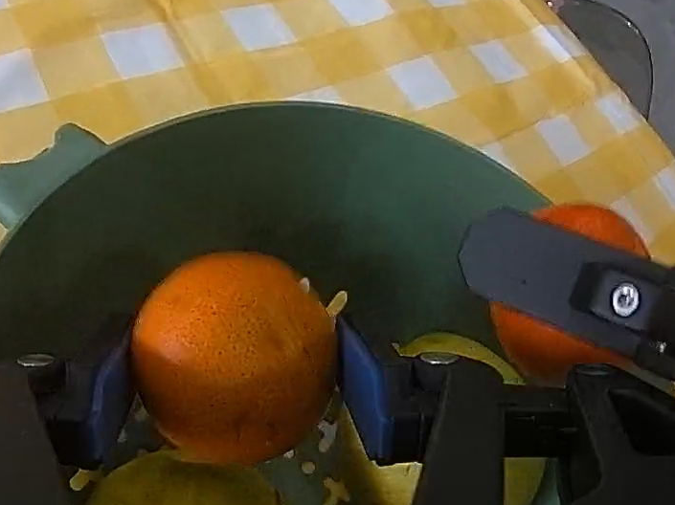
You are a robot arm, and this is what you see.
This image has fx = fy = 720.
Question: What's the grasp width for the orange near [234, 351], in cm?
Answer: 3.8 centimeters

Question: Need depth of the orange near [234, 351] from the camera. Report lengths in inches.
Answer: 4.8 inches

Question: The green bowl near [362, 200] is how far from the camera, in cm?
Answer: 22.5 centimeters

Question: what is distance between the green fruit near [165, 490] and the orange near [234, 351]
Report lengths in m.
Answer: 0.056 meters

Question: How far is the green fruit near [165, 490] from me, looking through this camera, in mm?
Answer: 154 millimeters

